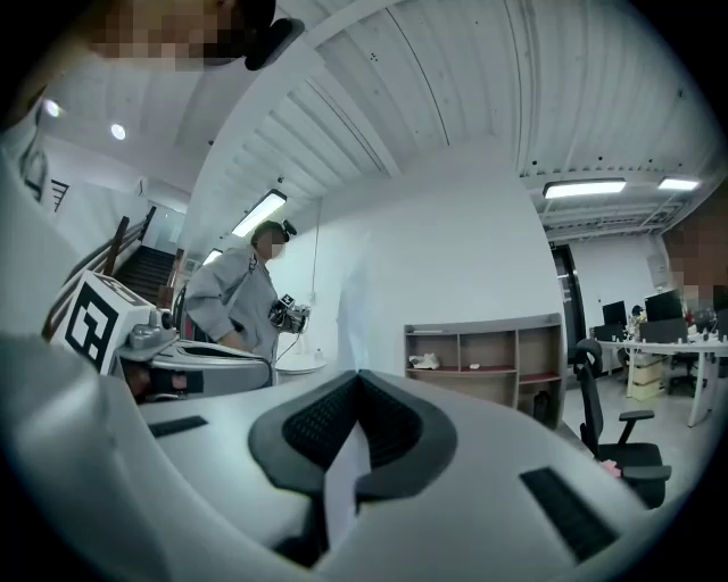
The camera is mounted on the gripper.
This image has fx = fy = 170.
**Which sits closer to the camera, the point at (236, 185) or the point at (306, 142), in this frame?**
point at (306, 142)

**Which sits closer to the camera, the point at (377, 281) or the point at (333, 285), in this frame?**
point at (377, 281)

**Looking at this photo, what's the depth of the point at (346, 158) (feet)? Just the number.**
4.8

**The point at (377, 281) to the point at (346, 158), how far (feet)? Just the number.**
4.2

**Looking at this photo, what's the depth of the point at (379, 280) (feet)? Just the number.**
4.4

